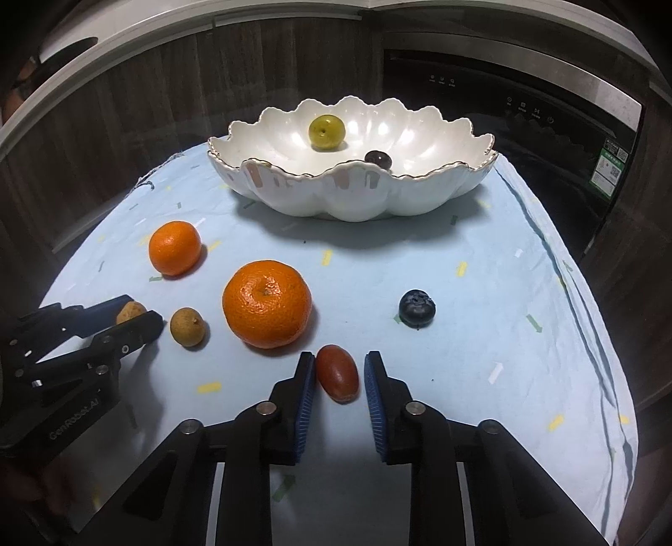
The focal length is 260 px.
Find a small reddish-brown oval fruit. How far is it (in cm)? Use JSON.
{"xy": [337, 373], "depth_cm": 11.2}
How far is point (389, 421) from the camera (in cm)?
7.3
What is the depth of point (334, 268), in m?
0.17
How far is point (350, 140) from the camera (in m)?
0.31
